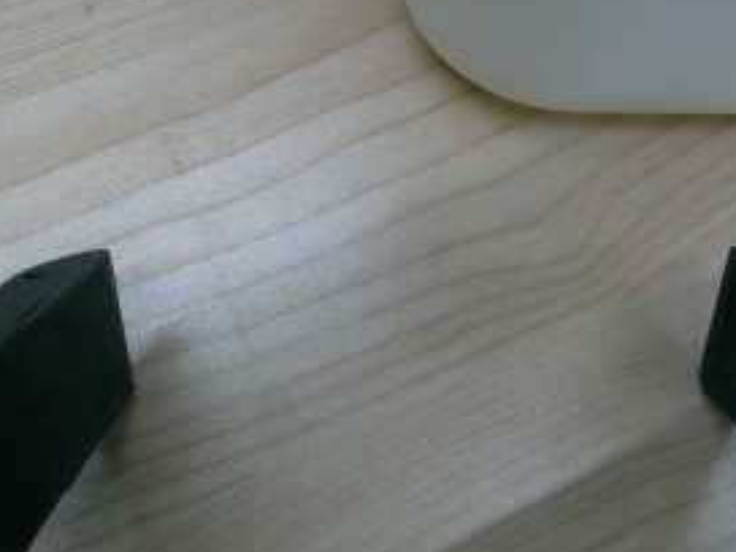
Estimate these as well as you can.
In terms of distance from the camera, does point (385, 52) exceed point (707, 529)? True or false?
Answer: true
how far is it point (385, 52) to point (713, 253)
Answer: 8 centimeters
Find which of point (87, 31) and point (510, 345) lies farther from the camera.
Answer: point (87, 31)
